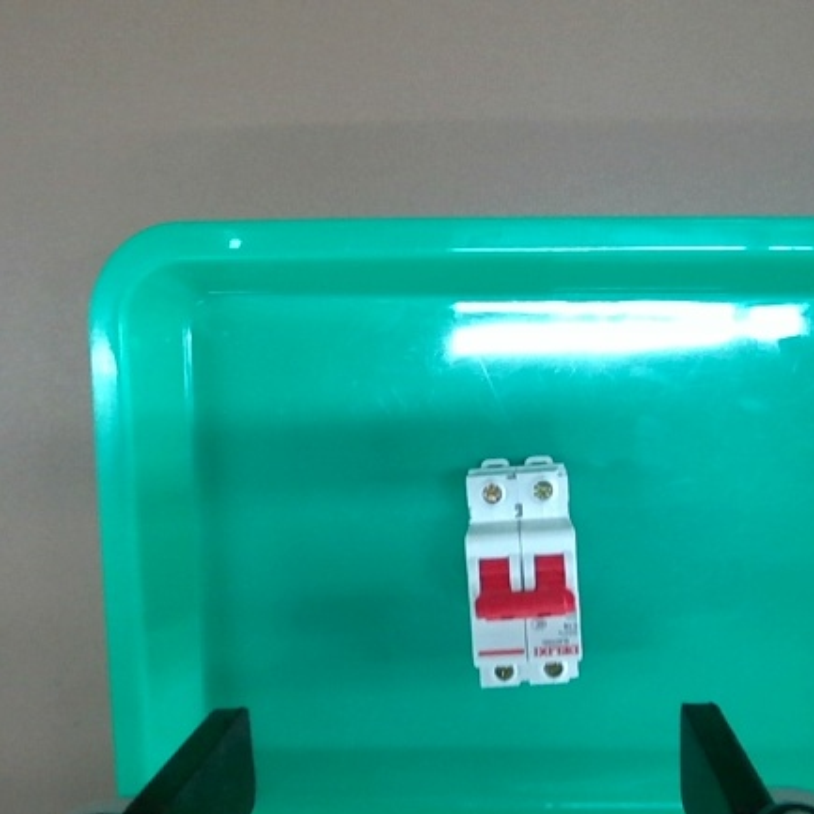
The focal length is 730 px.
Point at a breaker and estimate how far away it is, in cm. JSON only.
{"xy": [525, 574], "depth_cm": 23.4}
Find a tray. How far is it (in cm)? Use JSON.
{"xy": [811, 563], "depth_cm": 29.9}
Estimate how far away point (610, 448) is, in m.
0.295
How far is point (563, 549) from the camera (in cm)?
23.6
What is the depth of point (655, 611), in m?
0.301
